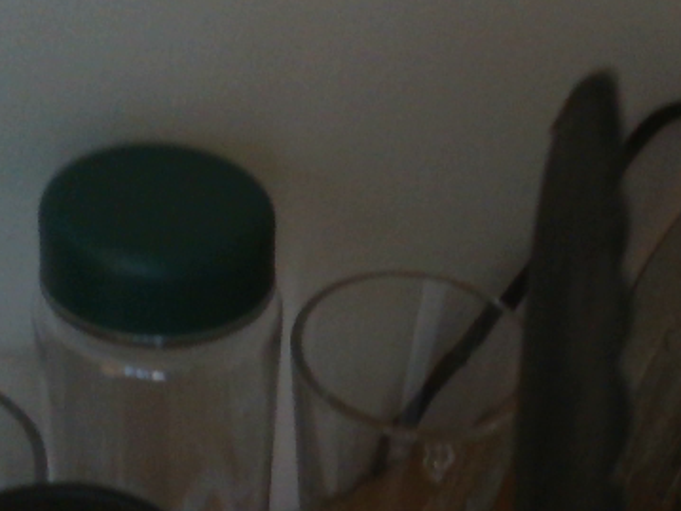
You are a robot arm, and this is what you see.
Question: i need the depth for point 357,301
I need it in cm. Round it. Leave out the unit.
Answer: 39

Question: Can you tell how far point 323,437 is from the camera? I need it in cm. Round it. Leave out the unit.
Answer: 35

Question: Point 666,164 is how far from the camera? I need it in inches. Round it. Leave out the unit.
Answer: 20

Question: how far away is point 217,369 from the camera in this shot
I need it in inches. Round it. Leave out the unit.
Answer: 13

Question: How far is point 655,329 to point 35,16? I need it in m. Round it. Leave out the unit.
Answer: 0.23

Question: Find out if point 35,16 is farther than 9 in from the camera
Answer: Yes

